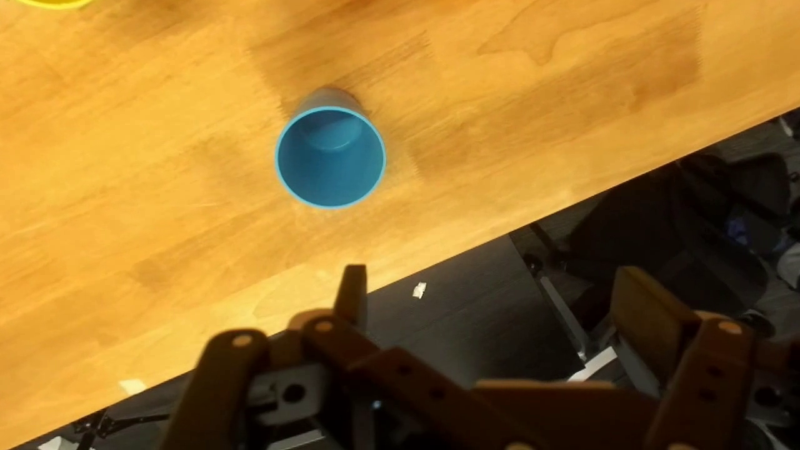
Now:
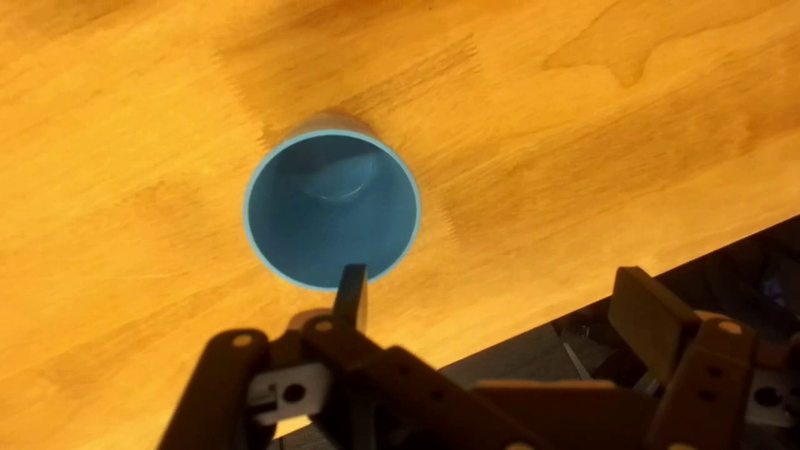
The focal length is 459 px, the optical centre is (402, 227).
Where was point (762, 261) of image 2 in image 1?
[727, 201]
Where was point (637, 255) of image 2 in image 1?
[557, 189]
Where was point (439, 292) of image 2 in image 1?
[410, 217]
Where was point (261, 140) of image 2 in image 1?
[279, 108]
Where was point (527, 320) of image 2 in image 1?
[477, 238]
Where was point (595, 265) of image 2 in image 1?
[526, 197]
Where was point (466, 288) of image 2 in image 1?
[430, 214]
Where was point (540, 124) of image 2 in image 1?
[478, 93]
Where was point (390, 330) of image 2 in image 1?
[375, 245]
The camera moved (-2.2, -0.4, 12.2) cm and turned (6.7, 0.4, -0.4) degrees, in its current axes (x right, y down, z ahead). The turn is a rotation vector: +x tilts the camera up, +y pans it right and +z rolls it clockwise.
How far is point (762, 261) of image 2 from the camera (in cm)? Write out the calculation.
Match in image 1: (727, 201)
Lens distortion: small
Without the rotation = (727, 201) rotated by (-6.7, -0.4, 0.4) degrees = (722, 257)
Disparity in x = 722 - 762 = -40 px
Pixels from centre = 722 - 402 = 320 px
Depth = (focal length * move right - pixels from centre * move ahead) / disparity = (459 * (-2.2) - 320 * 12.2) / (-40) = (-1009.8 - 3904) / (-40) = -4913.8 / (-40) = 122.8 cm
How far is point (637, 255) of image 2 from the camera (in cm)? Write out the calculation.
Match in image 1: (557, 189)
Lens distortion: small
Without the rotation = (557, 189) rotated by (-6.7, -0.4, 0.4) degrees = (553, 244)
Disparity in x = 553 - 637 = -84 px
Pixels from centre = 553 - 402 = 151 px
Depth = (focal length * move right - pixels from centre * move ahead) / disparity = (459 * (-2.2) - 151 * 12.2) / (-84) = (-1009.8 - 1842.2) / (-84) = -2852 / (-84) = 34.0 cm
